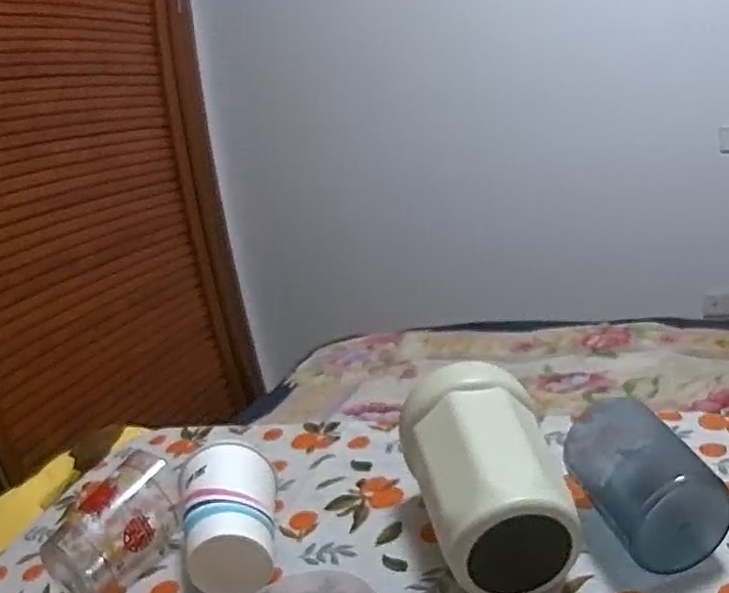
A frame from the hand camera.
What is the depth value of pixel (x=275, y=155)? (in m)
about 2.417 meters
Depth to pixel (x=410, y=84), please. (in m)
about 2.172 meters
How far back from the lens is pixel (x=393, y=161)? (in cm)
about 227.1 centimeters
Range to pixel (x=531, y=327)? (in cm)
about 152.3 centimeters
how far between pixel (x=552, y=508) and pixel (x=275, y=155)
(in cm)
about 228.6 centimeters
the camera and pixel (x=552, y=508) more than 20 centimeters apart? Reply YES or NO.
YES
